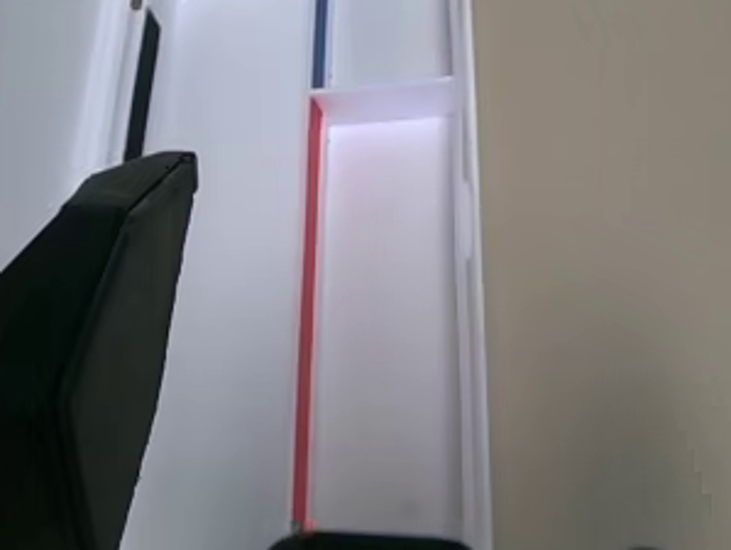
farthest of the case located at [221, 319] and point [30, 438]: the case located at [221, 319]
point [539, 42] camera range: 24 cm
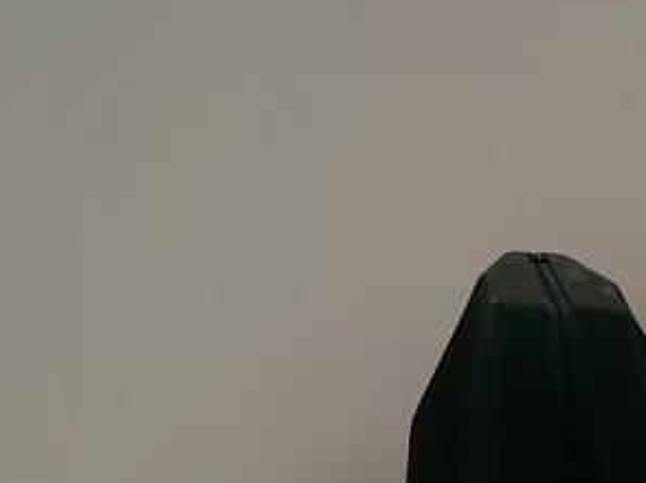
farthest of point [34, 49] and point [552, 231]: point [34, 49]
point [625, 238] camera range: 18 cm
